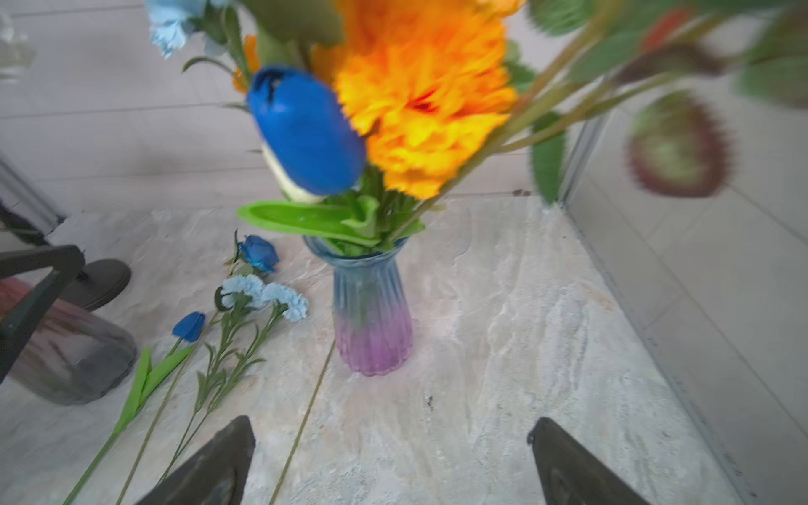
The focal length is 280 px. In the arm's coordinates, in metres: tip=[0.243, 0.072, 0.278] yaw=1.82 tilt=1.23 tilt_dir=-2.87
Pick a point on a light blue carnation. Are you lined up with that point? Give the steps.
Light blue carnation: at (276, 291)
Spot straight below the gripper: below the picture
Error right in the picture ≈ -0.194 m
Error up in the picture ≈ 0.234 m
Picture right, in the arm's axes = (cos(yaw), sin(yaw)) = (cos(1.82), sin(1.82)) = (-0.247, 0.969)
Picture up, in the arm's axes = (-sin(yaw), cos(yaw)) = (-0.969, -0.247)
Move = error right × picture right + error up × picture up = -0.194 × (-0.247, 0.969) + 0.234 × (-0.969, -0.247) = (-0.179, -0.246) m
New position = tip + move = (0.243, 0.072) + (-0.179, -0.246) = (0.064, -0.174) m
Distance to move = √((-0.179)² + (-0.246)²) = 0.304 m
Lined up (within 0.02 m)? 0.304 ≥ 0.02, so no
